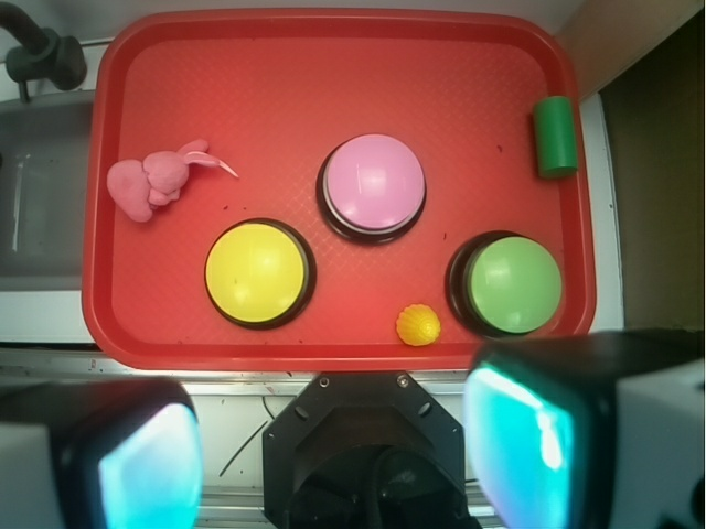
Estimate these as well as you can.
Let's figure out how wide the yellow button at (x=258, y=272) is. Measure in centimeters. 7.9 centimeters
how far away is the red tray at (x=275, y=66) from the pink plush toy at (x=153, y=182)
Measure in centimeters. 14.2 centimeters
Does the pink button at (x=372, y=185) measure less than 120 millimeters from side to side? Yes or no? yes
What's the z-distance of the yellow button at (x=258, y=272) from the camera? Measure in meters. 0.259 meters
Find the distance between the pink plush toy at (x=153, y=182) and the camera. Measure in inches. 10.5 inches
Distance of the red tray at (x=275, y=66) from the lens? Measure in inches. 12.0 inches
